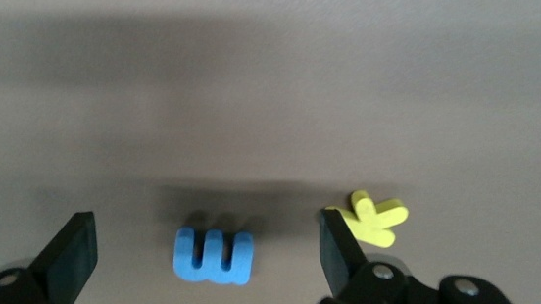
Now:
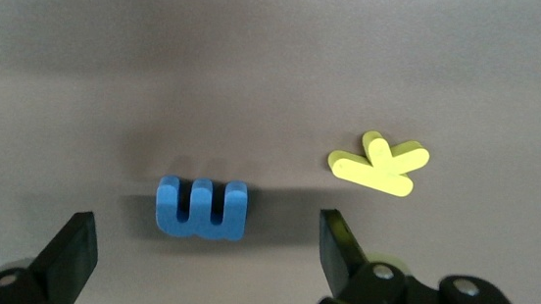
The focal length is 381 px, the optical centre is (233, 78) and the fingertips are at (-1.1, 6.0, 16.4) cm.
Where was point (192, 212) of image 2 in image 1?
[205, 259]
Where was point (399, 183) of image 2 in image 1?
[382, 236]
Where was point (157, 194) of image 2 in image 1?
[175, 242]
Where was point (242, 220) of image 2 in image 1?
[248, 265]
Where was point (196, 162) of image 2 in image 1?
[208, 215]
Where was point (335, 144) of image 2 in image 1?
[328, 201]
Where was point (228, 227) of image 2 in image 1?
[236, 272]
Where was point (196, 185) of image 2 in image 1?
[209, 237]
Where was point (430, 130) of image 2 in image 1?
[409, 190]
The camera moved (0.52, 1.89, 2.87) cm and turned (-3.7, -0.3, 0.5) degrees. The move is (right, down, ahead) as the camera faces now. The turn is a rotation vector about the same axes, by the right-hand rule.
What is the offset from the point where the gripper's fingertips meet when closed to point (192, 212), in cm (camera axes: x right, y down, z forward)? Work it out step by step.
Same point in image 1: (205, 259)
Lens distortion: small
Without the rotation = (205, 259) rotated by (3.7, 0.3, -0.5) degrees = (209, 230)
Parallax in y = 230 − 212 = 18 px
Pixels from centre = 230 − 78 = 152 px
Depth = (focal length × move down − pixels from centre × move ahead) / parallax = (381 × 1.89 − 152 × 2.87) / 18 = (720.09 − 436.24) / 18 = 283.85 / 18 = 15.8 cm
Right of the camera = (x − centre x) × depth / focal length = (192 − 233) × 15.8 / 381 = -1.7 cm
Down from the camera = (y − centre y) × depth / focal length = (212 − 78) × 15.8 / 381 = 5.6 cm
From the fingertips = (right, down, depth) − fingertips = (-1.7, 5.6, 15.8) − (-1.1, 6.0, 16.4) = (-0.6, -0.4, -0.6) cm
Is that point where the fingertips would close? yes
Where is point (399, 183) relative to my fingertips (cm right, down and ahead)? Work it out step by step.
Same point in image 1: (382, 236)
Lens distortion: small
Without the rotation = (382, 236) rotated by (3.7, 0.3, -0.5) degrees = (382, 207)
Parallax in y = 207 − 183 = 24 px
Pixels from centre = 207 − 78 = 129 px
Depth = (focal length × move down − pixels from centre × move ahead) / parallax = (381 × 1.89 − 129 × 2.87) / 24 = (720.09 − 370.23) / 24 = 349.86 / 24 = 14.6 cm
Right of the camera = (x − centre x) × depth / focal length = (399 − 233) × 14.6 / 381 = 6.4 cm
Down from the camera = (y − centre y) × depth / focal length = (183 − 78) × 14.6 / 381 = 4.0 cm
From the fingertips = (right, down, depth) − fingertips = (6.4, 4.0, 14.6) − (-1.1, 6.0, 16.4) = (7.5, -2.0, -1.8) cm
Is that point where the fingertips would close? no
